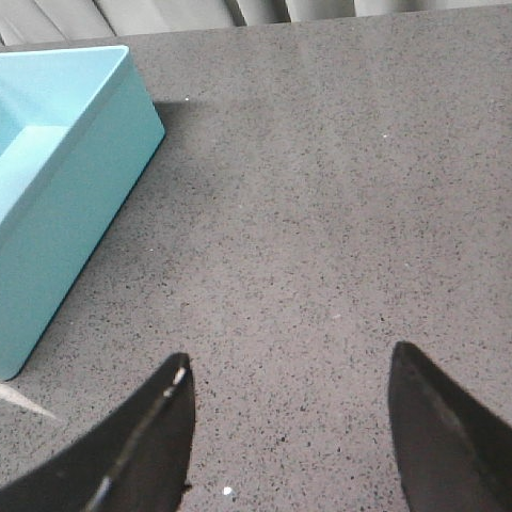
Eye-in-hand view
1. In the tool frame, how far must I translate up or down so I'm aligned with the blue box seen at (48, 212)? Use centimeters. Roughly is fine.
6 cm down
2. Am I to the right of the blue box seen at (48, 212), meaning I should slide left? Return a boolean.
true
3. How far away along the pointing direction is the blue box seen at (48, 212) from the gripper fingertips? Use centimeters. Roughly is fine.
around 32 cm
